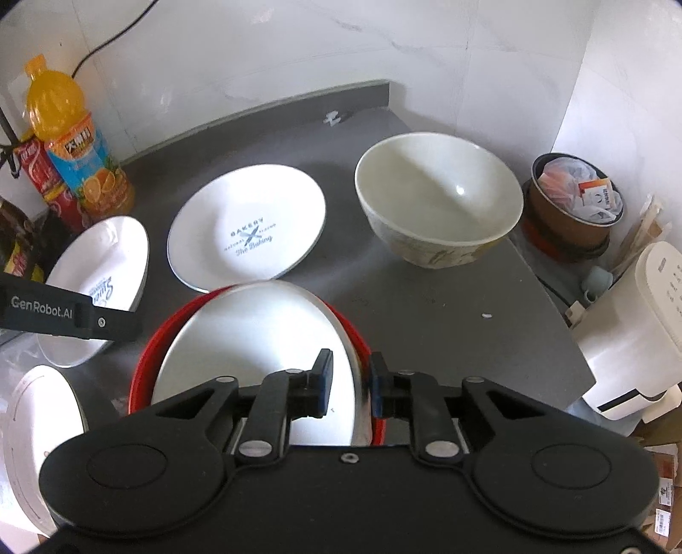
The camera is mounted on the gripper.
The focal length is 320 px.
The 3D distance between point 335,265 and point 449,279 comes to eleven centimetres.
In this image, the depth of point 420,515 is roughly four centimetres.
The distance from the camera to point 241,163 is forty-two centimetres.
The photo places point 271,223 at a depth of thirty-four centimetres.
Point 449,279 is at a depth of twenty-nine centimetres.
